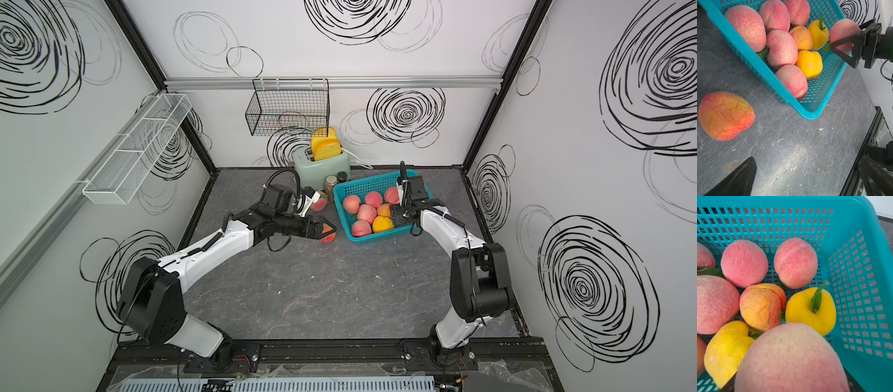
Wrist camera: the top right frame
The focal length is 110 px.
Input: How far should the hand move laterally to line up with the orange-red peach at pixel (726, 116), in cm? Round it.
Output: 11 centimetres left.
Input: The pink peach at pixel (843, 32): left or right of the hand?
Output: Right.
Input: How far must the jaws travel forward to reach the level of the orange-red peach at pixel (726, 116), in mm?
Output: ~64 millimetres.
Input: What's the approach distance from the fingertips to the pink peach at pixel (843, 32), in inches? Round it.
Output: ~9 inches.
